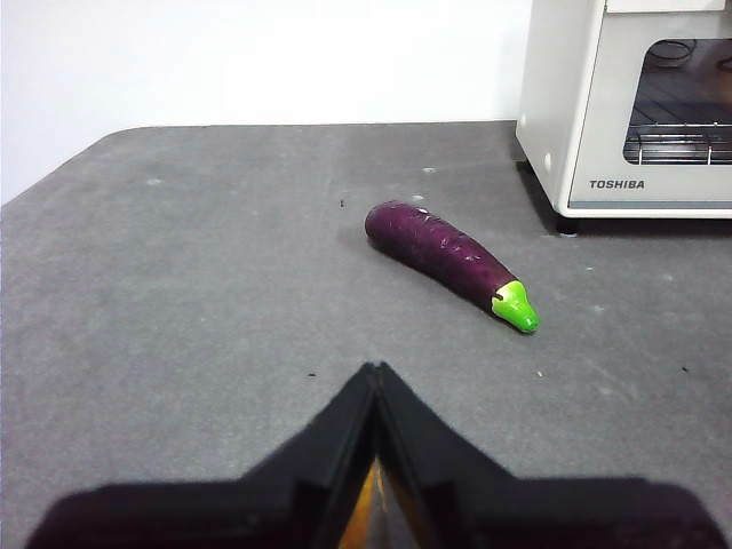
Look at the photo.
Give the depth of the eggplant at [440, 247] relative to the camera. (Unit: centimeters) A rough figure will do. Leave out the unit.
37

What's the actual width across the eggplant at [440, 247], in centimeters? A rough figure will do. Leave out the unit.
4

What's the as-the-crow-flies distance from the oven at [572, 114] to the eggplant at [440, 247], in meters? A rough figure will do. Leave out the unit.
0.14

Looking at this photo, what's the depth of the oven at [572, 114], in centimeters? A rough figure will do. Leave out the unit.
38

